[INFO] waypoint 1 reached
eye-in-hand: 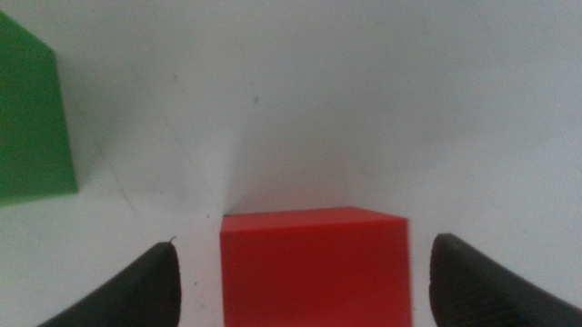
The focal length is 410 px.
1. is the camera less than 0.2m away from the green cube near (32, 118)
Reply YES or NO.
YES
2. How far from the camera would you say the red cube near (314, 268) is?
approx. 0.109m
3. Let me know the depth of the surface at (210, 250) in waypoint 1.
approx. 0.156m
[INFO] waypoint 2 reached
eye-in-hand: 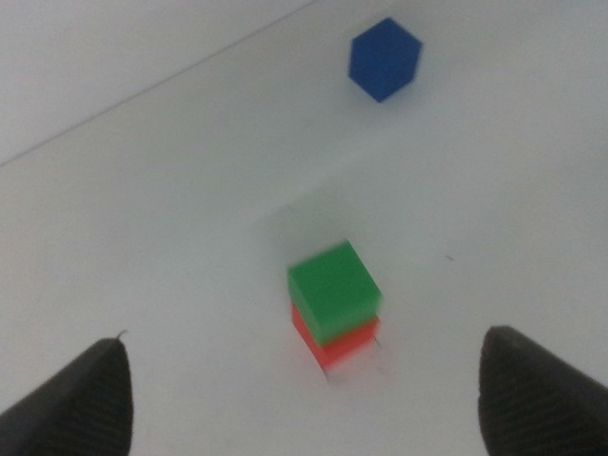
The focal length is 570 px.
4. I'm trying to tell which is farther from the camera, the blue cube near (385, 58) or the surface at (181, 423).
the blue cube near (385, 58)
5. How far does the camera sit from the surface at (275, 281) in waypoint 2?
approx. 0.521m
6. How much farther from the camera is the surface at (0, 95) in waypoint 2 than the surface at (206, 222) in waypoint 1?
0.380m
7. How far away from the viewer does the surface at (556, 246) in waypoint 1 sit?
approx. 0.180m
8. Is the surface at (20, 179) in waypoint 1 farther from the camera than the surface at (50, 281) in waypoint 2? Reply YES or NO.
NO
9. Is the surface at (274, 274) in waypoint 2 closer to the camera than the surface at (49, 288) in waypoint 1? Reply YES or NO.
NO
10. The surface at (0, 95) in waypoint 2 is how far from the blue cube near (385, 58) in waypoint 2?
approx. 0.373m
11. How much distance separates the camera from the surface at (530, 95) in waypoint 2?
approx. 0.614m
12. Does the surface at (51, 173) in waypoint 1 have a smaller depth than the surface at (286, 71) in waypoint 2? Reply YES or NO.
YES
